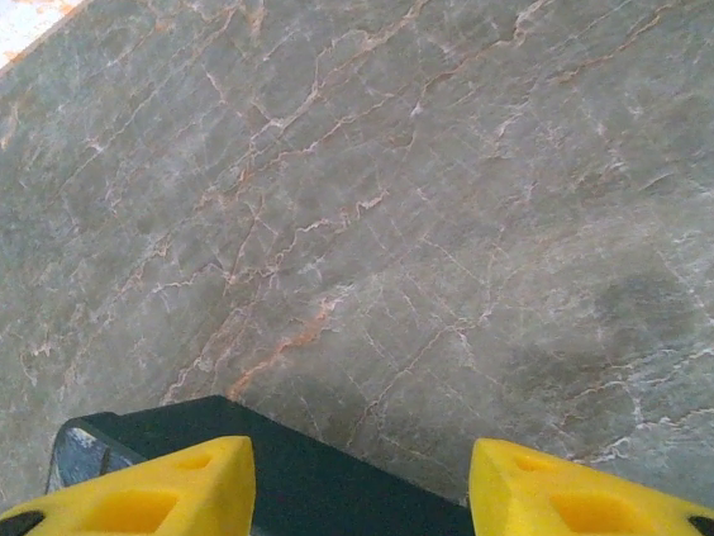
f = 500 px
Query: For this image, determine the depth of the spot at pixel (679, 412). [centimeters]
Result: 15.7 cm
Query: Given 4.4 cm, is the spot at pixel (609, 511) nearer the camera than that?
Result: no
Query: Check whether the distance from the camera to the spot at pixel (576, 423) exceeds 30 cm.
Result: no
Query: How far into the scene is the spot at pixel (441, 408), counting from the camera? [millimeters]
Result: 196 mm
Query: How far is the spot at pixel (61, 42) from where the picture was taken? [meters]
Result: 0.345 m
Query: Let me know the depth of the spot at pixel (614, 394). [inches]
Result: 6.5 in
